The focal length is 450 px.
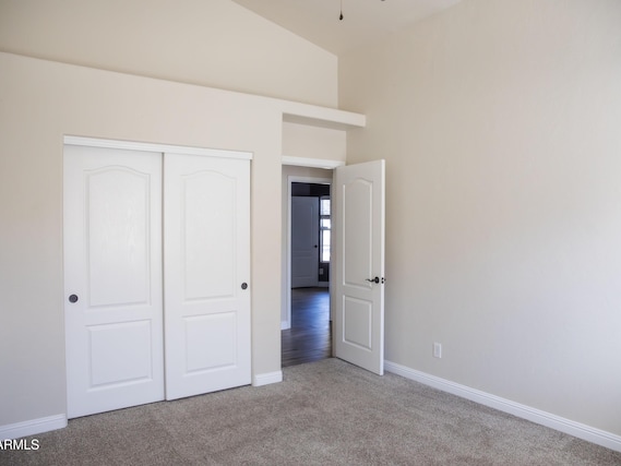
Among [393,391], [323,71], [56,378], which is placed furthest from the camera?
[323,71]

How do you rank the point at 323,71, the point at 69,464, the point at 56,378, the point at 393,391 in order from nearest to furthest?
the point at 69,464 → the point at 56,378 → the point at 393,391 → the point at 323,71

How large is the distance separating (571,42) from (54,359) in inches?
171

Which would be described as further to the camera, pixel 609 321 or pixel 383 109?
pixel 383 109

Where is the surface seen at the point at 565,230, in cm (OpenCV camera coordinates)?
(180, -2, 315)

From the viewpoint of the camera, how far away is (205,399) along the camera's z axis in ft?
12.6

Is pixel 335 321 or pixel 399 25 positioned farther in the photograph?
pixel 335 321

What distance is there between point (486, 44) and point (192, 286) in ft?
10.5

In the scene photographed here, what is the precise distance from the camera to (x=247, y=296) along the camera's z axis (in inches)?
166

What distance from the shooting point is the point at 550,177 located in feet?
10.6

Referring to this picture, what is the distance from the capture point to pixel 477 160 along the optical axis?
12.3ft

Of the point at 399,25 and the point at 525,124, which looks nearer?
the point at 525,124

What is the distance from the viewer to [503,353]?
3.57 metres

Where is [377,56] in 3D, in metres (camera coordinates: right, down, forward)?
(0.71, -1.88, 4.74)

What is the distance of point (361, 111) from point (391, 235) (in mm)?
1429

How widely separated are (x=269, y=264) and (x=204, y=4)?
8.36 ft

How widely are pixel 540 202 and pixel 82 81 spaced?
3543 millimetres

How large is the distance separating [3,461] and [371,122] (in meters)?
4.22

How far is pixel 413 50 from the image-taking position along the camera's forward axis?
433cm

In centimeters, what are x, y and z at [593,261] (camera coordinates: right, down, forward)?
(191, 19, 303)

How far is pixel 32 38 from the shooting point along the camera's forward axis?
11.4ft

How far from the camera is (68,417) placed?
11.2 ft

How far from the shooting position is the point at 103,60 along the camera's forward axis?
3764 mm
